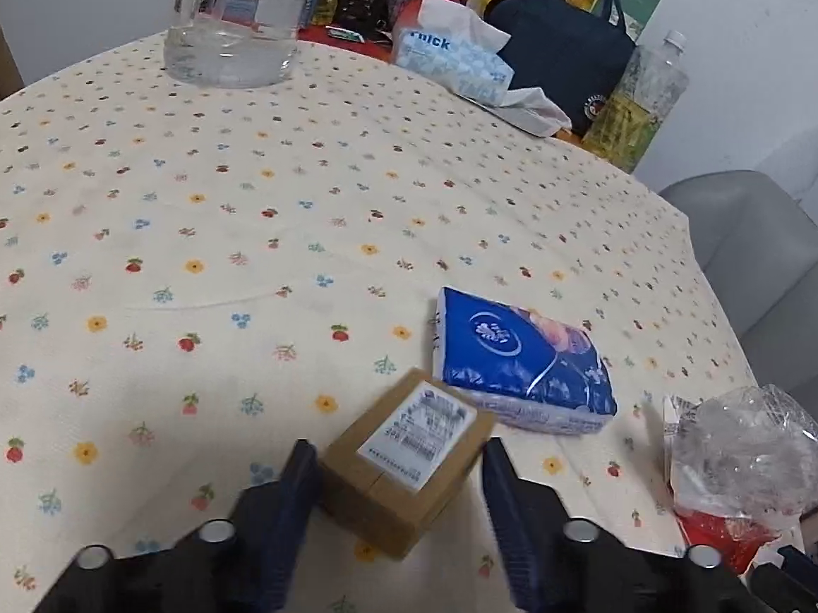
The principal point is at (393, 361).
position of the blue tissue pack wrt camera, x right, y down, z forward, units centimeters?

(4.6, 0.8, 15.7)

